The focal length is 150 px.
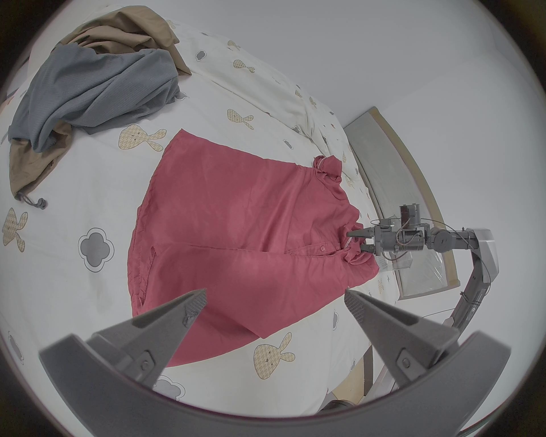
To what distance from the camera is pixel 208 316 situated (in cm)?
14.2

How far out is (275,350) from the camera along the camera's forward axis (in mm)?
185

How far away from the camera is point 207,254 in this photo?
7.07 inches

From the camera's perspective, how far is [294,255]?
261mm

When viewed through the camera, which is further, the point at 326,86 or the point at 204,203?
the point at 326,86

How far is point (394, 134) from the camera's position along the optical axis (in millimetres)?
862

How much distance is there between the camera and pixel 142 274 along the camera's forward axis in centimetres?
12.5

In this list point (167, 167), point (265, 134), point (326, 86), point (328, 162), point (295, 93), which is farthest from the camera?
point (326, 86)

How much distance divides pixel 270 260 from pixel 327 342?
23.9 cm

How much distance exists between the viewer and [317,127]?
1.775 ft

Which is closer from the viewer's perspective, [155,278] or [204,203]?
[155,278]

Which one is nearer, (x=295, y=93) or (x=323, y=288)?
(x=323, y=288)

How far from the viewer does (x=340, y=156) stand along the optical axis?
0.616m

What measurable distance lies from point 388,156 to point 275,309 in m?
1.271

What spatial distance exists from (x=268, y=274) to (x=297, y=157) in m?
0.379

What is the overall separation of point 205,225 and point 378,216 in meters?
1.122

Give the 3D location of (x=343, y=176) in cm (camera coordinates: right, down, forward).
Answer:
(35.3, -21.4, 68.5)

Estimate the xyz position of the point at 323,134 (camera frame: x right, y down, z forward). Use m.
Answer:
(0.216, -0.363, 0.565)

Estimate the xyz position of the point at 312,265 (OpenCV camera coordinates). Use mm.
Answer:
(76, 90, 274)

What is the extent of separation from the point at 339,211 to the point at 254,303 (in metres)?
0.365

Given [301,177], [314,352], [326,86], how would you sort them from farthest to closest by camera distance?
[326,86] > [301,177] > [314,352]

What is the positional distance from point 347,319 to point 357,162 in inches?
47.91

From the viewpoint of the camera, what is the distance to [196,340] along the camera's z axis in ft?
0.401
